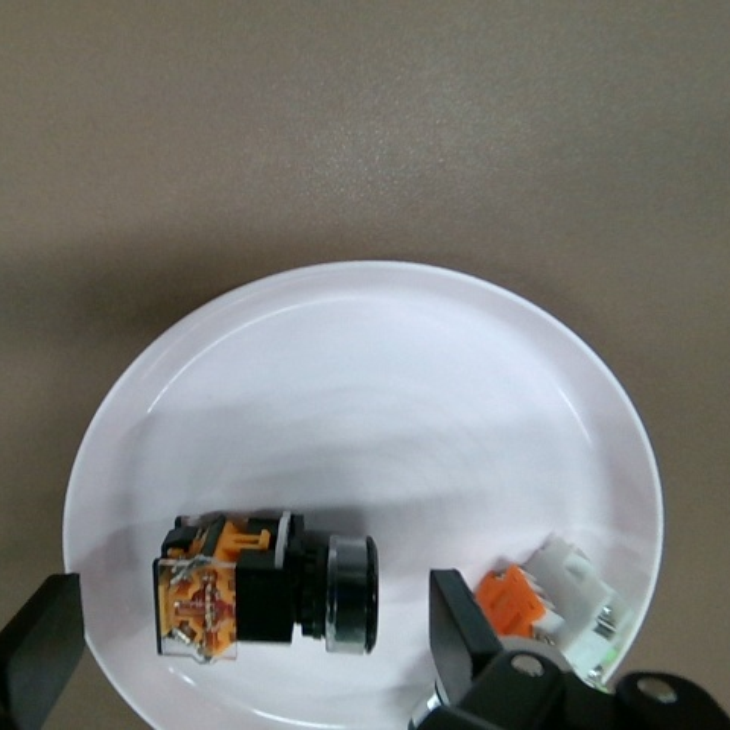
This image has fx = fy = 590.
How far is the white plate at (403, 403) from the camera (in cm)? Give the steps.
Physical span ≈ 18.1 cm
Edge pixels: (67, 495), (660, 495)
Span in pixels = 660 - 67 = 593 px
Distance from the camera = focal length × physical span / span in pixels = 590 × 18.1 / 593 = 18.0 cm
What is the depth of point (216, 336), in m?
0.178
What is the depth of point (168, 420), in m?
0.187
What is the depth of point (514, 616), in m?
0.182
